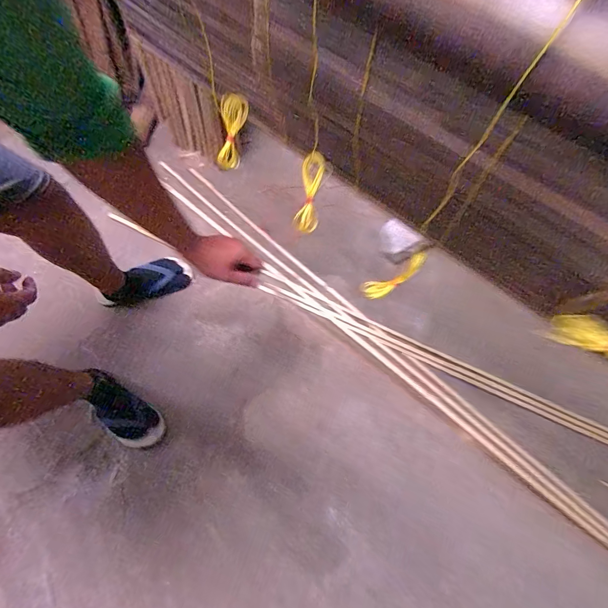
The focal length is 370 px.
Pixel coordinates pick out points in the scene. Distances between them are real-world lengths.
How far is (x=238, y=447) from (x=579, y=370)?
34.85 inches

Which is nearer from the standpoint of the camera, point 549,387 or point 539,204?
point 539,204

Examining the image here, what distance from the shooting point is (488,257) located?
0.463 m

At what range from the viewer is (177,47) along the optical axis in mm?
595

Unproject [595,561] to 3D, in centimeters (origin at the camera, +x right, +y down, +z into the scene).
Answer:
(69.6, 61.5, 87.4)

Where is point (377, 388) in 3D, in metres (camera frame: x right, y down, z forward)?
(0.197, 0.229, 0.988)

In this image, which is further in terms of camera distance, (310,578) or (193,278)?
(193,278)

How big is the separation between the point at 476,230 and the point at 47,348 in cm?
106.0

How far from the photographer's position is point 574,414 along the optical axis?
0.921 m

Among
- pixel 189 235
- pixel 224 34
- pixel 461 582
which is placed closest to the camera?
pixel 224 34

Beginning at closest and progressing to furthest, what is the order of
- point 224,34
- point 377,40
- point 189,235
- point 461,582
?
point 377,40 → point 224,34 → point 189,235 → point 461,582

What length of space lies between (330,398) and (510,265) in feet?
2.093

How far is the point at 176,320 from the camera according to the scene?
1.054m

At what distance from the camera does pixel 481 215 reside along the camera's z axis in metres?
0.429

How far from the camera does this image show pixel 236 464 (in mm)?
951

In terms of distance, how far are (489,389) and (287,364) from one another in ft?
1.768

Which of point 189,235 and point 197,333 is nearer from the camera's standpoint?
point 189,235

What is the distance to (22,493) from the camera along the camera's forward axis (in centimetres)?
92.9

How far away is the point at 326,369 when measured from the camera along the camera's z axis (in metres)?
1.005

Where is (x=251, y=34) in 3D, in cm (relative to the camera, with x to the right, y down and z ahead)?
(-6.4, -32.8, 44.7)

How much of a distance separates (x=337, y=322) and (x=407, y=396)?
0.272 meters

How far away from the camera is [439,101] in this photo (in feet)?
1.182

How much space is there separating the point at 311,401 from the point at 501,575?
1.972 ft
